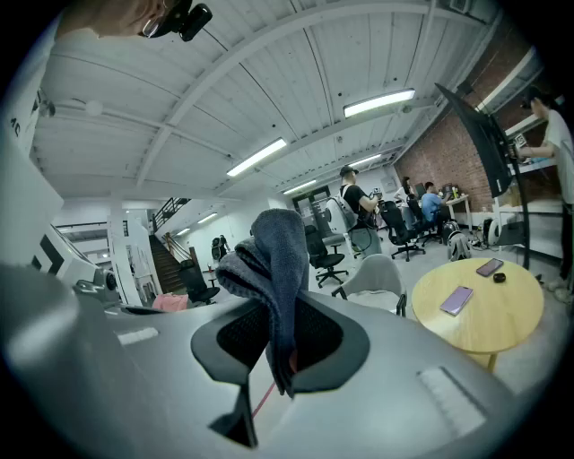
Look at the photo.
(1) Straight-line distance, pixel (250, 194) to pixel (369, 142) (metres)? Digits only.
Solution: 4.012
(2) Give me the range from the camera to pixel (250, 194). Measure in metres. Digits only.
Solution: 4.479
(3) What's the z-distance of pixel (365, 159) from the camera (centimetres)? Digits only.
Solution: 350.7
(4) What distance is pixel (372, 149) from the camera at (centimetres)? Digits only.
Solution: 348.8
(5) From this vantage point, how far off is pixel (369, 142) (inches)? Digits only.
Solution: 123.4
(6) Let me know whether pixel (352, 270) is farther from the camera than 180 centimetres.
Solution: Yes
